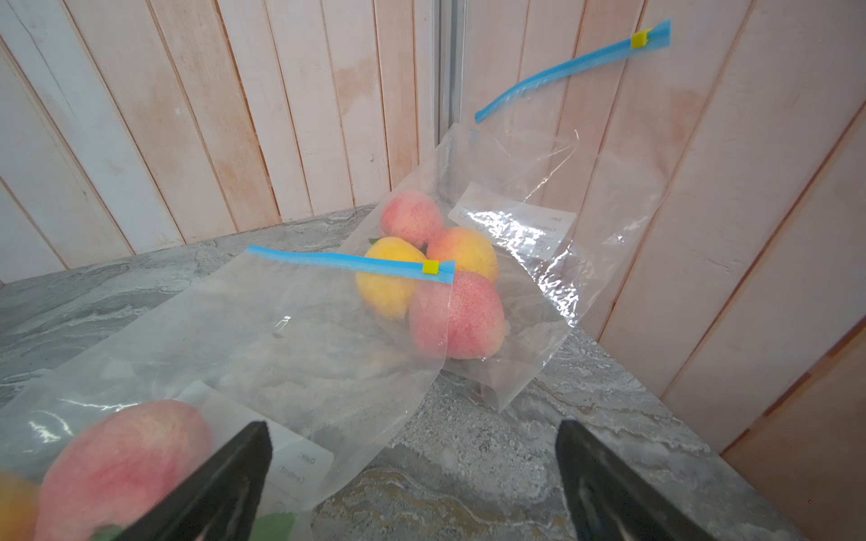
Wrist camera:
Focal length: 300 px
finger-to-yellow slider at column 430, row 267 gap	15.5 centimeters
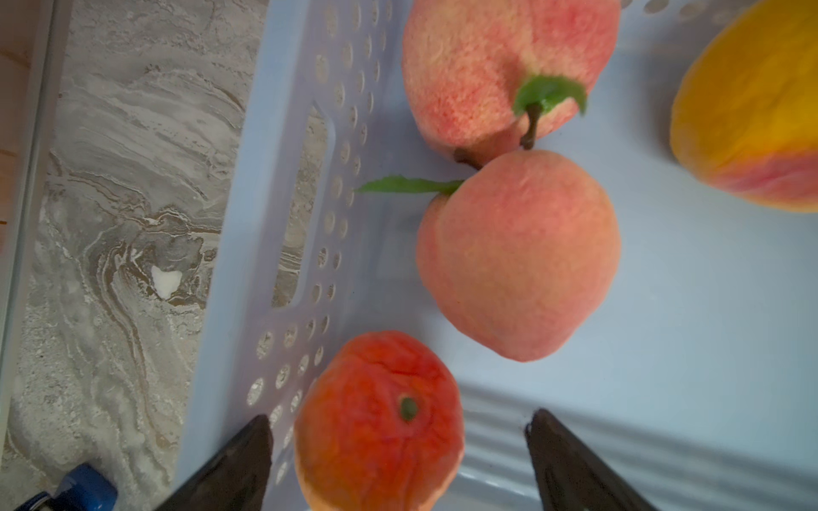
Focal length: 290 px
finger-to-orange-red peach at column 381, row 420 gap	1.0 centimeters
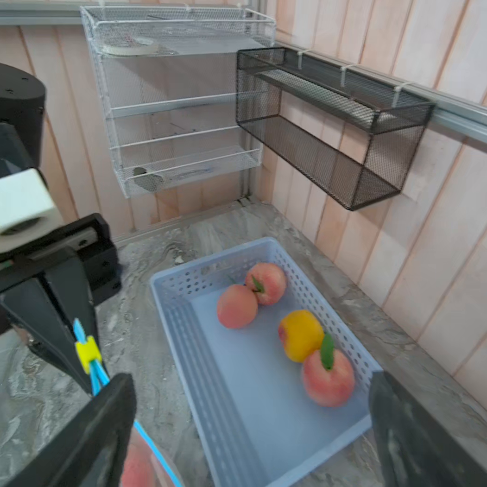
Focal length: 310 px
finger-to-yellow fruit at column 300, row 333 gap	43.1 centimeters
